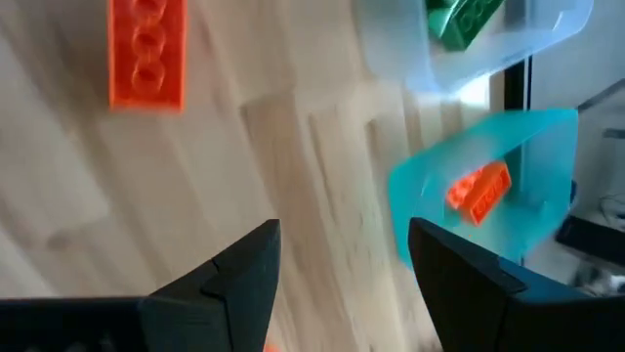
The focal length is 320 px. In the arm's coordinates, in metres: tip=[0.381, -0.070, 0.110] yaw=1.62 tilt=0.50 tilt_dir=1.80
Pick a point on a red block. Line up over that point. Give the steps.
Red block: pixel (146, 21)
Where the gripper would land: (248, 161)
Gap right in the picture ≈ -0.051 m
Gap up in the picture ≈ 0.078 m
Picture right, in the arm's axes = (cos(yaw), sin(yaw)) = (cos(1.62), sin(1.62)) = (-0.049, 0.999)
Picture up, in the arm's axes = (-sin(yaw), cos(yaw)) = (-0.999, -0.049)
Move = gap right × picture right + gap up × picture up = -0.051 × (-0.049, 0.999) + 0.078 × (-0.999, -0.049) = (-0.075, -0.055) m
Target = tip + move = (0.381, -0.070) + (-0.075, -0.055) = (0.306, -0.125) m
Length of the move = √((-0.075)² + (-0.055)²) = 0.093 m
Lined up before the move (within 0.02 m)? 0.093 ≥ 0.02, so no
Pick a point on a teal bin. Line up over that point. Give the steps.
Teal bin: pixel (543, 157)
Where the gripper would land: (248, 161)
Gap right in the picture ≈ 0.303 m
Gap up in the picture ≈ -0.022 m
Picture right, in the arm's axes = (cos(yaw), sin(yaw)) = (cos(1.62), sin(1.62)) = (-0.049, 0.999)
Picture up, in the arm's axes = (-sin(yaw), cos(yaw)) = (-0.999, -0.049)
Move = gap right × picture right + gap up × picture up = 0.303 × (-0.049, 0.999) + (-0.022) × (-0.999, -0.049) = (0.007, 0.304) m
Target = tip + move = (0.381, -0.070) + (0.007, 0.304) = (0.388, 0.234) m
Length of the move = √(0.007² + 0.304²) = 0.304 m
Lined up before the move (within 0.02 m)? 0.304 ≥ 0.02, so no
